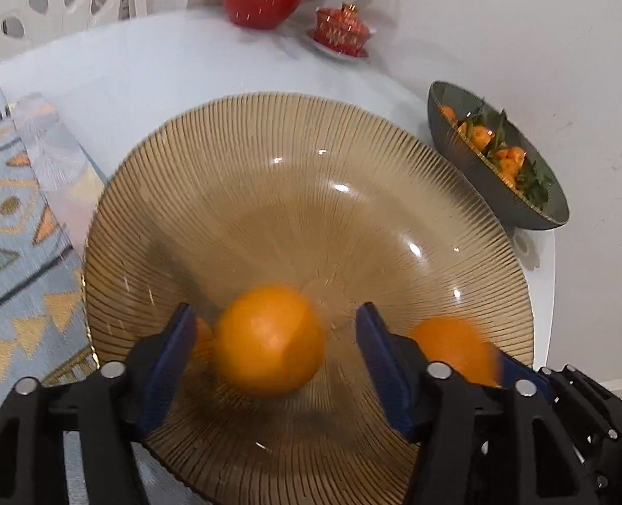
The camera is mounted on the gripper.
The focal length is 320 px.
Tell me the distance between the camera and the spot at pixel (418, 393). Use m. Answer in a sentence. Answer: I'd estimate 0.074 metres.
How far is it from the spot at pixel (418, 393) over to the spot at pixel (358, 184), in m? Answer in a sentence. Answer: They're about 0.201 metres apart.
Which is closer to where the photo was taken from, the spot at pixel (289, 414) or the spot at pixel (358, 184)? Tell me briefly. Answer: The spot at pixel (289, 414), it seems.
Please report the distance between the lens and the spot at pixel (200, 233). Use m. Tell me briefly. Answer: Looks like 0.190 metres.
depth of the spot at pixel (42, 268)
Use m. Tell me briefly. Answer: Roughly 0.141 metres from the viewpoint.
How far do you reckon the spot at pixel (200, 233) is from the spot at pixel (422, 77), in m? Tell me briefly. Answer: Approximately 0.508 metres.
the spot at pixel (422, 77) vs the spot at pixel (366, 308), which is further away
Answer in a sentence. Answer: I think the spot at pixel (422, 77).
